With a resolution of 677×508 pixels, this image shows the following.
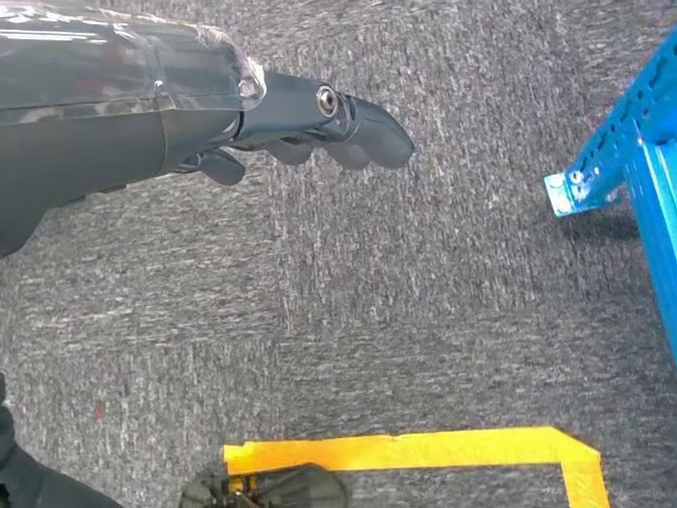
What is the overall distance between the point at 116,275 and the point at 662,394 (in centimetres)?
68.3

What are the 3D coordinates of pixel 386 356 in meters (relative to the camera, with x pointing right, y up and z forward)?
(0.057, -0.122, 0.551)

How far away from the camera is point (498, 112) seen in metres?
0.61

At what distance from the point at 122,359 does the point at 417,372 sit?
1.283 feet

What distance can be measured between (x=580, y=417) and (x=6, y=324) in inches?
30.28

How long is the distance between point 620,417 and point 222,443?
1.481ft

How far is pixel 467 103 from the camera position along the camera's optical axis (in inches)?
24.21

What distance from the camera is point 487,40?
634 millimetres

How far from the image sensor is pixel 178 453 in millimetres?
555

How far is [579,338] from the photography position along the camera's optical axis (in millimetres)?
528

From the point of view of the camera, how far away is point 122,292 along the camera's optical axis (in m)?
0.62

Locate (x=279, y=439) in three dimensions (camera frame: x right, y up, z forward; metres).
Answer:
(-0.072, -0.224, 0.543)

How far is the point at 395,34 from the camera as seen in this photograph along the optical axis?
0.66 m

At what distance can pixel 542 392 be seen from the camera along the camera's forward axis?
51.8 cm

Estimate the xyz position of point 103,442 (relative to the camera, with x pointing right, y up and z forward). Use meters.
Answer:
(-0.309, -0.248, 0.571)

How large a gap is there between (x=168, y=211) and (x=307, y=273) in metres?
0.23

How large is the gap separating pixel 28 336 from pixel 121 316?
0.15 metres

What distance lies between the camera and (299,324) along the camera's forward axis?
1.886 feet
